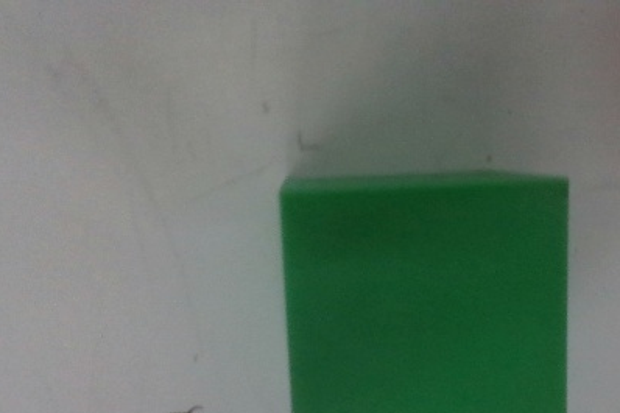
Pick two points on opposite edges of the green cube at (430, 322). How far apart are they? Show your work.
Real size ≈ 5.5 cm
Edges: (286, 328), (566, 317)
Apparent size = √((566 - 286)² + (328 - 317)²) = 280 px
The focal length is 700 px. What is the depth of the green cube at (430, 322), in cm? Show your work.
Depth = focal length · real size / apparent size = 700 · 5.5 / 280 = 13.8 cm
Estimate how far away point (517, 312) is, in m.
0.14
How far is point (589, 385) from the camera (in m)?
0.19
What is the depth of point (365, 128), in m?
0.17
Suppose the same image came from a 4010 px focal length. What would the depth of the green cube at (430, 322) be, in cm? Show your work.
Depth = focal length · real size / apparent size = 4010 · 5.5 / 280 = 78.8 cm
